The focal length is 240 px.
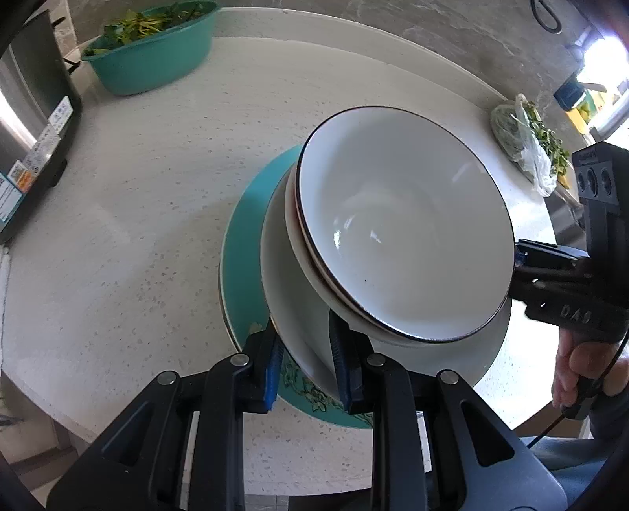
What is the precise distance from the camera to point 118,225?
0.188 metres

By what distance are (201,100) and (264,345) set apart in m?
0.321

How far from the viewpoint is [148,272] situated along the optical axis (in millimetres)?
180

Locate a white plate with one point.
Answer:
(298, 283)

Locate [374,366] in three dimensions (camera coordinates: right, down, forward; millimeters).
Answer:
(23, 39, 77)

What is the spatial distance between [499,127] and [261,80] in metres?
0.533

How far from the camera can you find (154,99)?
250 mm

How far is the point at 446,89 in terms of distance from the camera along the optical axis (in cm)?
44.9

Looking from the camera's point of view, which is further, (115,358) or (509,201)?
(509,201)

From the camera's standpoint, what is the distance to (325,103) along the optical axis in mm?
304

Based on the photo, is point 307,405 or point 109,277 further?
point 109,277

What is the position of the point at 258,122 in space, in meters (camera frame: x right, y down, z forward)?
(-0.060, -0.157, 0.259)

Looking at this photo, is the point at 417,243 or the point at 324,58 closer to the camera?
the point at 417,243

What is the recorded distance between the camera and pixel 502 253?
0.115 meters

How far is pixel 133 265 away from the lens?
17.9 cm

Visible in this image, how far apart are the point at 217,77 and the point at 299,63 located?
0.487 ft

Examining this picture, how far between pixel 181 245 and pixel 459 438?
0.727 feet

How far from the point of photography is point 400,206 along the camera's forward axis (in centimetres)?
14.7

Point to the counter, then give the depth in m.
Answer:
(157, 164), 0.217 m
